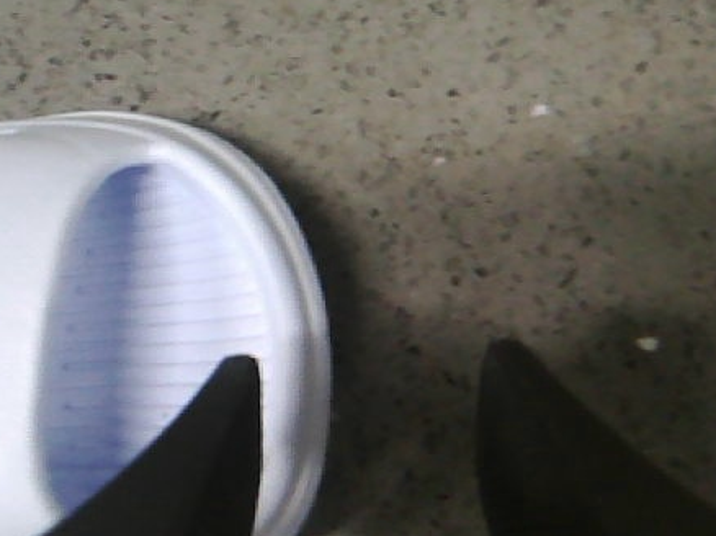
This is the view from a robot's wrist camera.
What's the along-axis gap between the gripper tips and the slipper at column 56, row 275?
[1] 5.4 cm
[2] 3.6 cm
[2] 3.6 cm
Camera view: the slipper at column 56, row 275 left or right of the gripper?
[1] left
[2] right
[1] left
